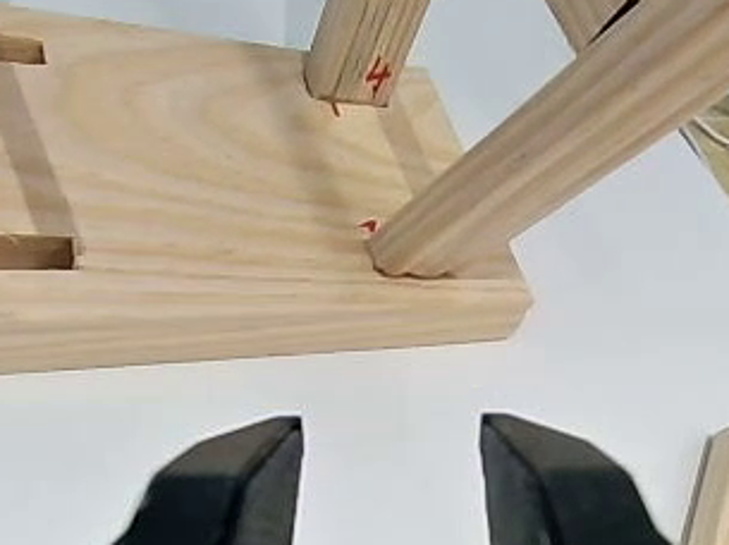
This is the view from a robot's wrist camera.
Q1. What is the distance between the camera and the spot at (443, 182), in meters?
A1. 0.236 meters

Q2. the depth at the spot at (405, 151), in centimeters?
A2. 31.3 centimeters

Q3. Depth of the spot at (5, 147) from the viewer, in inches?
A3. 9.4 inches

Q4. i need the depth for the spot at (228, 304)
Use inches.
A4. 9.2 inches

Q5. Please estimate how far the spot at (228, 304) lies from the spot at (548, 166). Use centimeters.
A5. 10.6 centimeters

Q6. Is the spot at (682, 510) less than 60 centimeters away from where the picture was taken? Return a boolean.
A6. True

